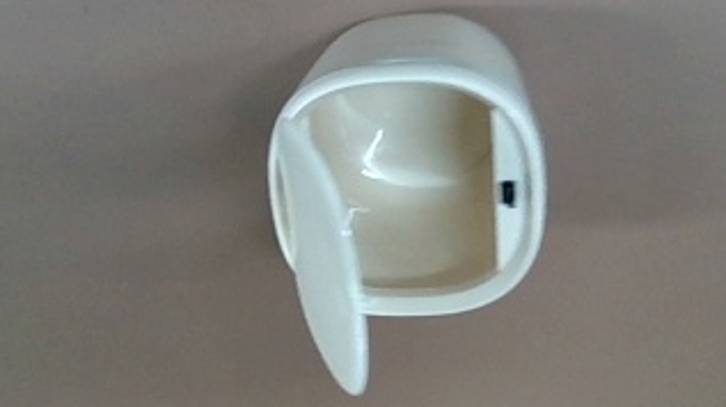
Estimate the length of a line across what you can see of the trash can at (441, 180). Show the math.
Actual size ≈ 13.8 cm
Opposite edges: (279, 236), (543, 146)
Size in the image = √((543 − 279)² + (236 − 146)²) = 279 px
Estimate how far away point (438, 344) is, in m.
0.62
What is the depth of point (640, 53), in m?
0.53
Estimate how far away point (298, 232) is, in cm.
43.6
